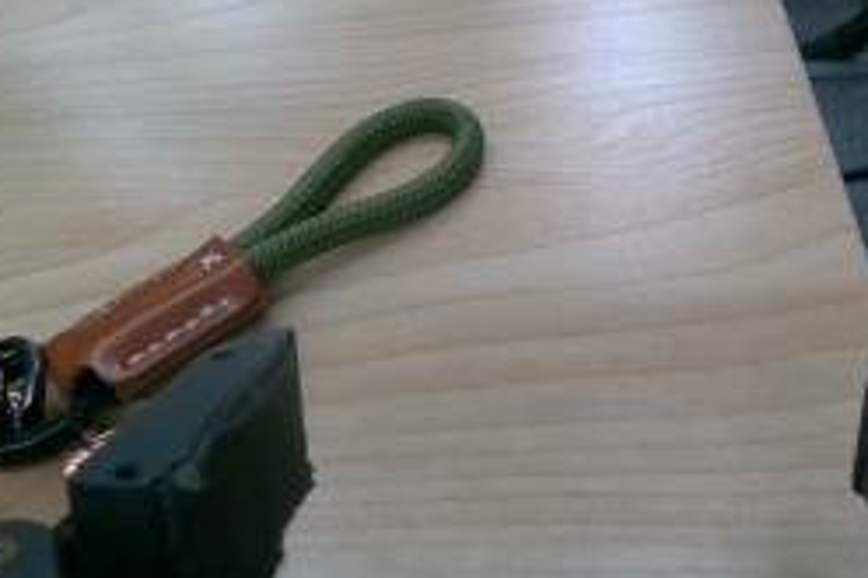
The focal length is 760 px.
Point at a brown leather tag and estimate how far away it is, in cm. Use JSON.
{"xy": [173, 317], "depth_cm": 13.9}
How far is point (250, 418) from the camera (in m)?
0.08
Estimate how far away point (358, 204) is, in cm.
15.9
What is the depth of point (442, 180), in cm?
16.5
